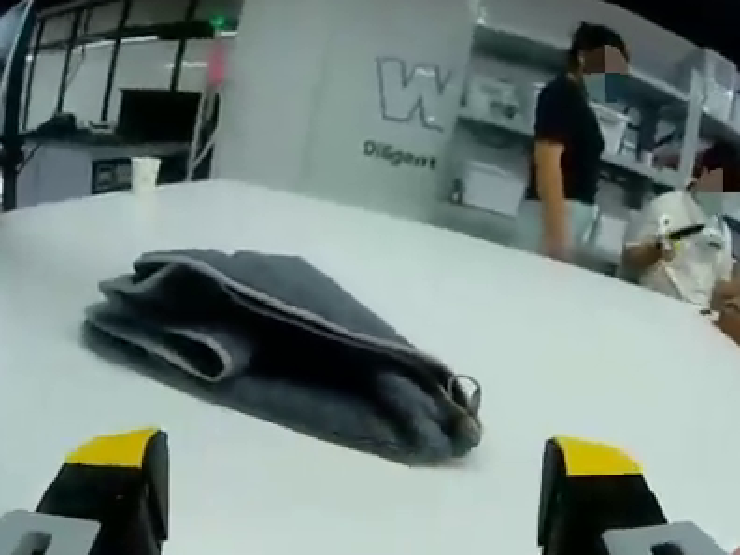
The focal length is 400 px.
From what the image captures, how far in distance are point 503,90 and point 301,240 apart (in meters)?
1.909

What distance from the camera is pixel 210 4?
2849 mm

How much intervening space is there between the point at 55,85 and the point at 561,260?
5.410 m

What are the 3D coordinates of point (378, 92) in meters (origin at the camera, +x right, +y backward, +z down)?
(0.075, -2.601, -1.316)

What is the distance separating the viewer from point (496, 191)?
233.4cm

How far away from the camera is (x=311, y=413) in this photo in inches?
10.42

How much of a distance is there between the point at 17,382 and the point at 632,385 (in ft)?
2.094

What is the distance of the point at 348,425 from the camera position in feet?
0.859

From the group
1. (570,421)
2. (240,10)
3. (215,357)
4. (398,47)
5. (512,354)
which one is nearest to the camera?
(215,357)

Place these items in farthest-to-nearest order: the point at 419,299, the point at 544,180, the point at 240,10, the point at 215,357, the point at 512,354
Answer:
the point at 240,10, the point at 544,180, the point at 419,299, the point at 512,354, the point at 215,357

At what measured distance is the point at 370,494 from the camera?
21.7cm

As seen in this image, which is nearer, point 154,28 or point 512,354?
point 512,354

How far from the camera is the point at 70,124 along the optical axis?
199.3 centimetres

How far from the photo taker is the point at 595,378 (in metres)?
0.425

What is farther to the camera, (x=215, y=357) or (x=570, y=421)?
(x=570, y=421)

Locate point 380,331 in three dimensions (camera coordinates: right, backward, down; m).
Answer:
(0.008, -0.313, 0.043)

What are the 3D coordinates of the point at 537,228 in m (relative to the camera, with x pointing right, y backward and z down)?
(0.595, -1.308, -0.166)

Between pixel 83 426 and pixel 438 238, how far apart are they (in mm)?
941

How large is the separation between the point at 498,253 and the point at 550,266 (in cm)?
16.1

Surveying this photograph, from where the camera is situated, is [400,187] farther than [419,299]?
Yes

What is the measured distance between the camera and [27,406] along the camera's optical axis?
181mm

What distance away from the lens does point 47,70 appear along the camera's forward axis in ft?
10.474

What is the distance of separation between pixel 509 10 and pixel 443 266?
102.26 inches
